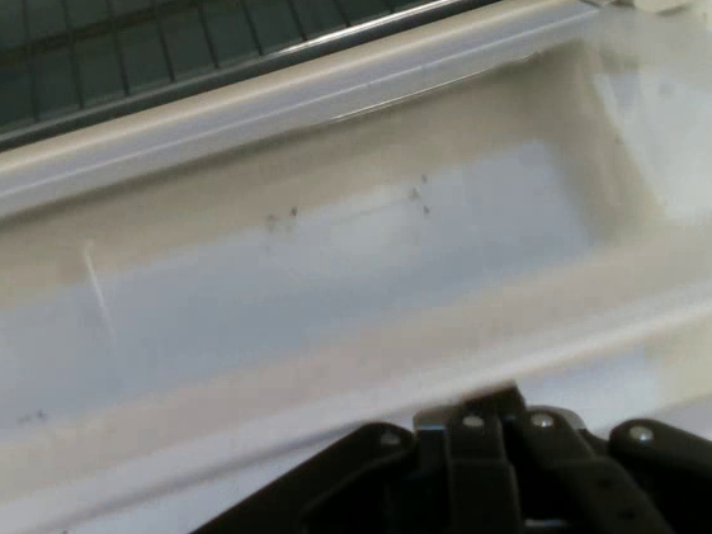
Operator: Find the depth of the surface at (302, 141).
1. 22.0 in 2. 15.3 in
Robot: 2. 15.3 in
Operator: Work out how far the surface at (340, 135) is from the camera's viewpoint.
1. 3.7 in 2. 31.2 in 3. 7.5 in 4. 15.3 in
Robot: 4. 15.3 in
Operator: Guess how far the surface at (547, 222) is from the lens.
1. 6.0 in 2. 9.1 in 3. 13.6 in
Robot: 3. 13.6 in
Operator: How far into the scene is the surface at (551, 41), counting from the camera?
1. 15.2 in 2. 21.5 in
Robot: 1. 15.2 in
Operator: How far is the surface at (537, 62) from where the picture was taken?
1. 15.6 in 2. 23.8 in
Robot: 1. 15.6 in
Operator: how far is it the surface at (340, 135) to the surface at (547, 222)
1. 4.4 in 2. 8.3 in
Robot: 1. 4.4 in
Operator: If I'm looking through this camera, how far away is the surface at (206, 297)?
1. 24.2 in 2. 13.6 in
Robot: 2. 13.6 in
